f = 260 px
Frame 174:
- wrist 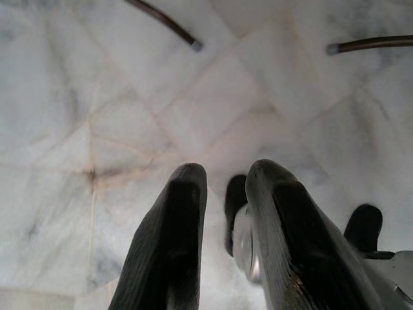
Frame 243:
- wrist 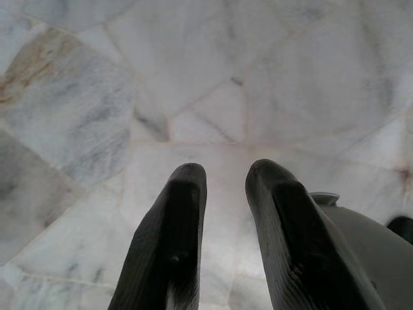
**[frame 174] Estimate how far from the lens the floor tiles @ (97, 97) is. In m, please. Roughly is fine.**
About 0.69 meters from the camera.

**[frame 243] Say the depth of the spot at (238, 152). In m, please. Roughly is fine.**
That's 0.66 meters.

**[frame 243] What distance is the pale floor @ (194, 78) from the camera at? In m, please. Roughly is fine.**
0.68 meters or so.

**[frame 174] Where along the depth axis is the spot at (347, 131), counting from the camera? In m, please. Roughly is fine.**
It's 0.65 meters away.

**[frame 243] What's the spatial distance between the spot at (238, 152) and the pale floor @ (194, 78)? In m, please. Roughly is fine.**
Around 0.22 meters.

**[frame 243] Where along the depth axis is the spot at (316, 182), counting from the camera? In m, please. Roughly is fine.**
It's roughly 0.65 meters from the lens.

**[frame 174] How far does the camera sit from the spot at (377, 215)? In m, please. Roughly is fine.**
The camera is 0.64 meters from the spot at (377, 215).

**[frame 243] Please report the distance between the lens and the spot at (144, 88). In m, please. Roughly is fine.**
It's about 0.69 meters away.

